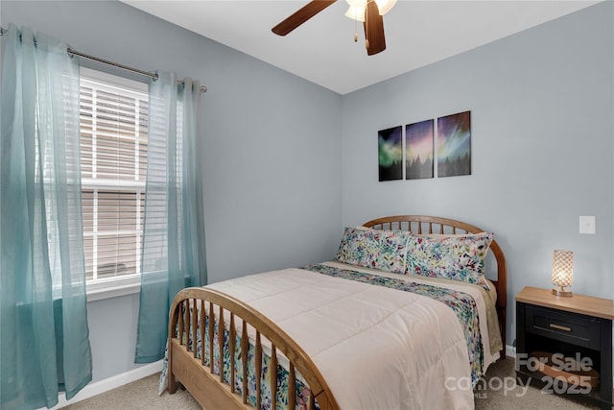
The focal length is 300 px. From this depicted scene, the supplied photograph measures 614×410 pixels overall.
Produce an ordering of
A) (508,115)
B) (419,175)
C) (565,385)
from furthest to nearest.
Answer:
(419,175) → (508,115) → (565,385)

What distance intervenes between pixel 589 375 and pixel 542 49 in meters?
2.32

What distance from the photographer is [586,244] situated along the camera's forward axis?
83.1 inches

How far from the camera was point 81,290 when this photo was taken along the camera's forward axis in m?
1.80

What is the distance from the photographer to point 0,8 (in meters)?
1.66

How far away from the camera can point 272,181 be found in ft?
9.95

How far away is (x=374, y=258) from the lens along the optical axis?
2.74 m

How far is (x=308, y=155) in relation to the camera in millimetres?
3383

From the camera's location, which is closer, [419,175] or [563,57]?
[563,57]

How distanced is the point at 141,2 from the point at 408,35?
1994mm

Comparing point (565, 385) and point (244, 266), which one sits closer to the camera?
point (565, 385)

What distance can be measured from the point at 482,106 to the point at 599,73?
0.74 m

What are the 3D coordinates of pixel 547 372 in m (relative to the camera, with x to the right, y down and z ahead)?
(1.57, 1.09, 1.95)

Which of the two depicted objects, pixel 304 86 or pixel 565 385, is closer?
pixel 565 385

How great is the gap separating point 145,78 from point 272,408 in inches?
88.3

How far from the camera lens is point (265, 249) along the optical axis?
297cm

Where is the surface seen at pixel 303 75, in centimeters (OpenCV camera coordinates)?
(-4, -141, 324)

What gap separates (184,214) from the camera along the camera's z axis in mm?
2240

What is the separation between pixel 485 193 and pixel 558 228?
0.56 meters

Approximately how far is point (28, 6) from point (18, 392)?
2.17m

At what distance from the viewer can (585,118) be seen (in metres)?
2.12

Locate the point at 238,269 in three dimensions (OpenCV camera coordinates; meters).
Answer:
(-0.63, 0.59, 2.75)

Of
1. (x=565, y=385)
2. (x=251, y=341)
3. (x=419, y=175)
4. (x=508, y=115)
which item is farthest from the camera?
(x=419, y=175)
